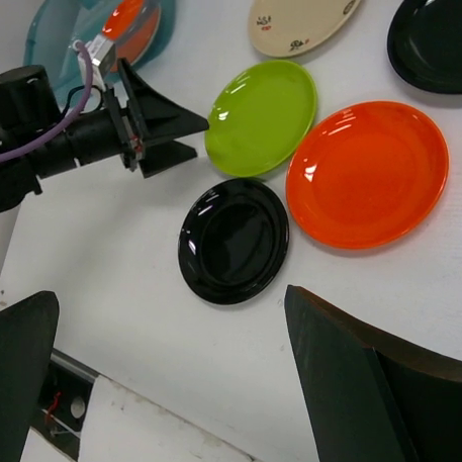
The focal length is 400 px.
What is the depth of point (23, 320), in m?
0.120
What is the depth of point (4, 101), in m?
0.395
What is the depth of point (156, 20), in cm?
60.8
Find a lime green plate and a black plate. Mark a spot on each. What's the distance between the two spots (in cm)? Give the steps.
Lime green plate: pixel (262, 115), depth ~ 48.9 cm
Black plate: pixel (234, 242), depth ~ 47.4 cm
Gap in the image plane ~ 15.9 cm
Depth gap = 48.9 - 47.4 = 1.5 cm
Straight-line distance = sqrt(gap in the image plane**2 + depth gap**2) = sqrt(15.9**2 + 1.5**2) = 16.0 cm
